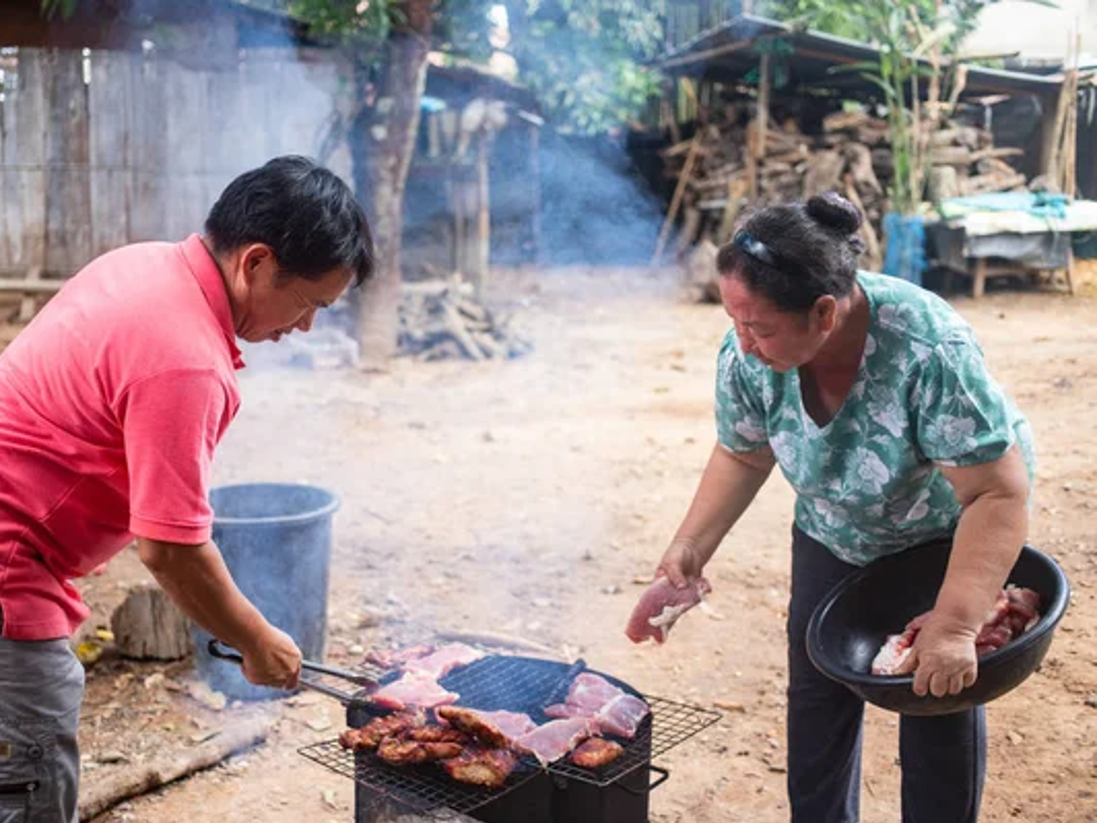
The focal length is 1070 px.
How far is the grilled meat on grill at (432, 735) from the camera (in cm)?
302.1
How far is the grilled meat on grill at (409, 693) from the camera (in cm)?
326.8
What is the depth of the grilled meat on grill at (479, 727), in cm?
302.4
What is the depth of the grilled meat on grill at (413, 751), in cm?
293.9
